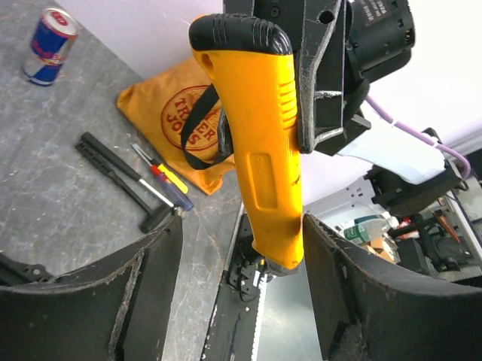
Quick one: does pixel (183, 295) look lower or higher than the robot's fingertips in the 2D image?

lower

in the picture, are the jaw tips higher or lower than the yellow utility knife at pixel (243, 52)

lower

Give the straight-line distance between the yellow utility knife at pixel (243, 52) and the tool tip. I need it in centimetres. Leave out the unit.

7.9

